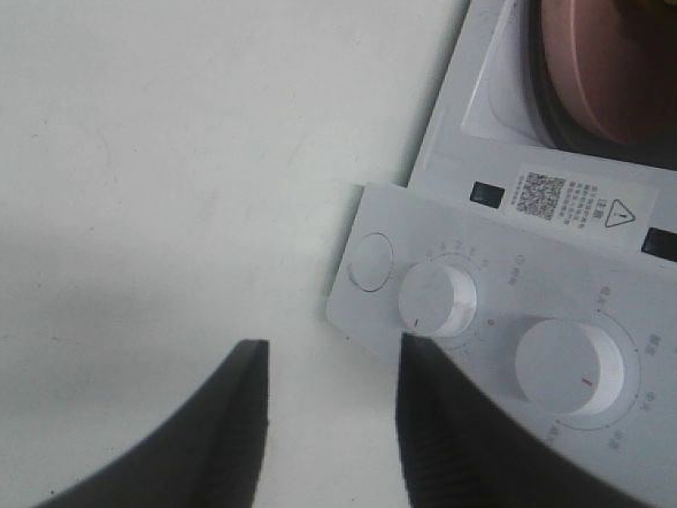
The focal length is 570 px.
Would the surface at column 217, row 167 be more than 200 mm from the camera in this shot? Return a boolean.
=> true
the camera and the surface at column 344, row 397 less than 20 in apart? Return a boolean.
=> true
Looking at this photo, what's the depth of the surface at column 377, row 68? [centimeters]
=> That's 36.2 cm.
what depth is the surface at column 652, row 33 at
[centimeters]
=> That's 41.2 cm.
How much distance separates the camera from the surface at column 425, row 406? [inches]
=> It's 3.9 in away.
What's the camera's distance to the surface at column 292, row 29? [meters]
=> I'd say 0.321 m.
